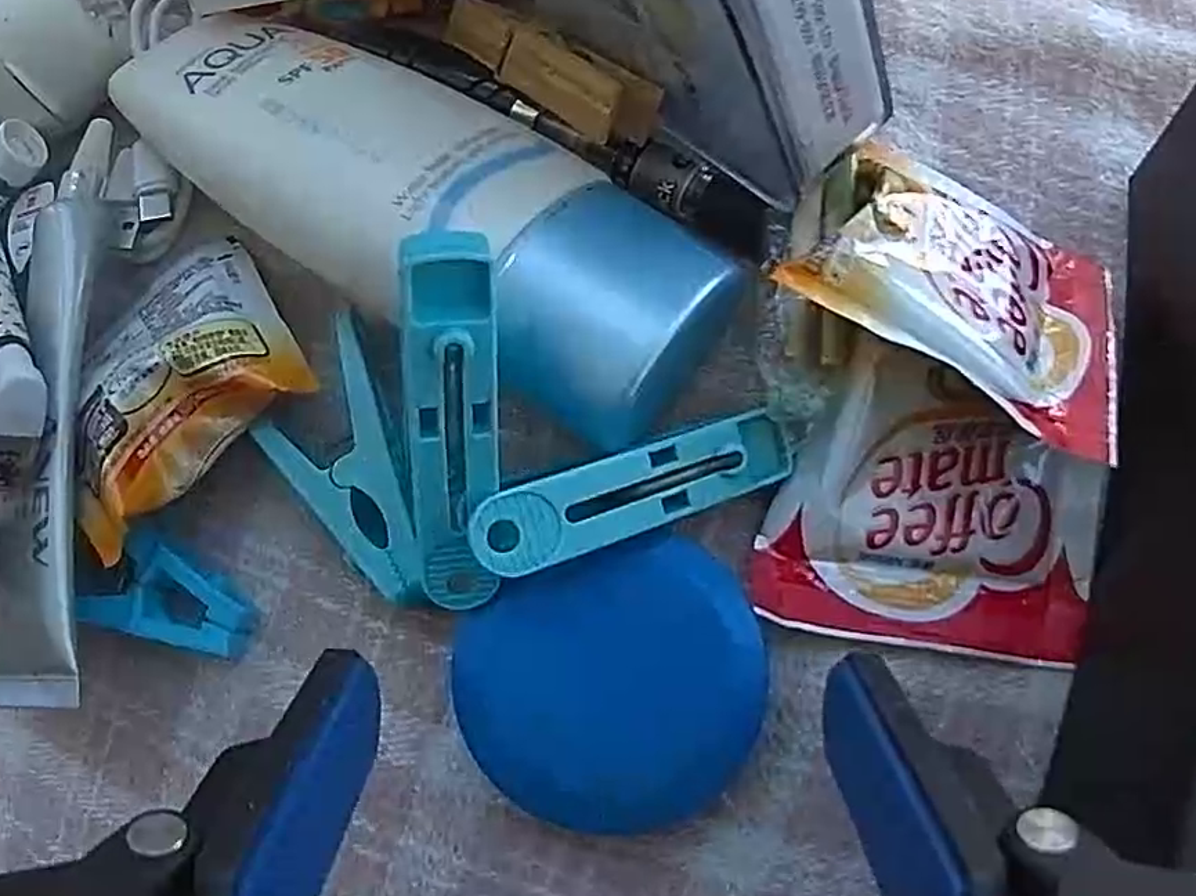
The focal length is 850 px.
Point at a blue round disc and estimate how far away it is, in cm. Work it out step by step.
Pixel: (607, 683)
Edge pixels: (466, 742), (764, 646)
Apparent size = sqrt((764 - 466)^2 + (742 - 646)^2) = 313 px
True size: about 4.8 cm
Distance from the camera = focal length * true size / apparent size = 850 * 4.8 / 313 = 13.0 cm
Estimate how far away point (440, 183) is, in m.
0.128
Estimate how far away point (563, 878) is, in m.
0.128
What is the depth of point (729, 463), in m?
0.131
